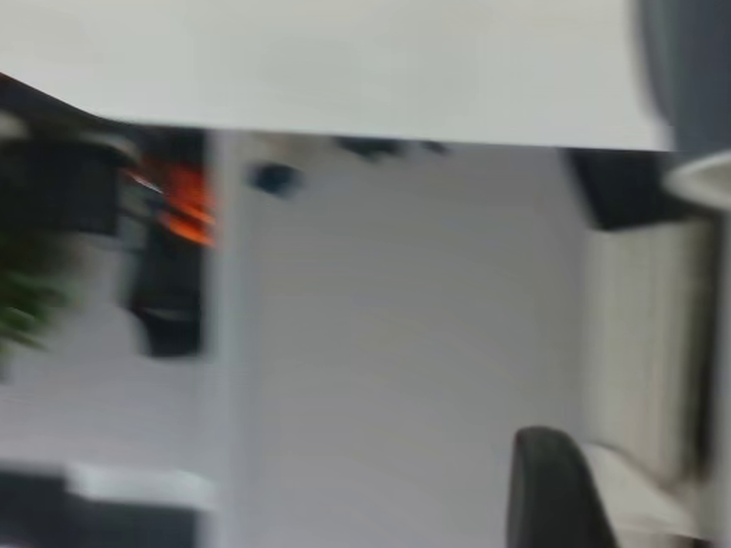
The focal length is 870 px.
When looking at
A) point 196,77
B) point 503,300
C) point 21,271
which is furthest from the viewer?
point 21,271

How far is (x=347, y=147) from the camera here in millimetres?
1369

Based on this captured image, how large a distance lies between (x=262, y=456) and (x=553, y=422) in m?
0.46

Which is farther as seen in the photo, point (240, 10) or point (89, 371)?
point (89, 371)

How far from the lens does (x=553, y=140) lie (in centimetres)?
64.7

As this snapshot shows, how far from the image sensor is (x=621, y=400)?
1251mm

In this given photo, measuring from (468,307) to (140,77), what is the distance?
0.90 meters

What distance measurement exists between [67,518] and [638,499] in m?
1.54

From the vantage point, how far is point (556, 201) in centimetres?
135.6

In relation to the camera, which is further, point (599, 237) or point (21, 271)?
point (21, 271)

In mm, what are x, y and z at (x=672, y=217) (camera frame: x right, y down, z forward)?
(403, -74, 1152)

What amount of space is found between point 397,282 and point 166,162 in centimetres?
97.3

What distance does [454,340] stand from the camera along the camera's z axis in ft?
4.48

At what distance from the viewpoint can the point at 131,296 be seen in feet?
7.13

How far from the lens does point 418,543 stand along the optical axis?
137.2 cm

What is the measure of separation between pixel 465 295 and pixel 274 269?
305mm

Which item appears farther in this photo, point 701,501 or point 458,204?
point 458,204

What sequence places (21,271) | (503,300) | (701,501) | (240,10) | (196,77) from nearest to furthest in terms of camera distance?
1. (240,10)
2. (196,77)
3. (701,501)
4. (503,300)
5. (21,271)

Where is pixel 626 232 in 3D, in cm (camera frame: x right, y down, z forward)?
(37.3, -5.9, 124.9)

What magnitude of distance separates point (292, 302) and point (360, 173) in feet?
0.76

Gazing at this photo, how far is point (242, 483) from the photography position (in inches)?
54.11

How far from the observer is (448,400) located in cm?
136.8

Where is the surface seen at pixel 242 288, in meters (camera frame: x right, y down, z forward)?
(-0.193, 0.022, 1.367)
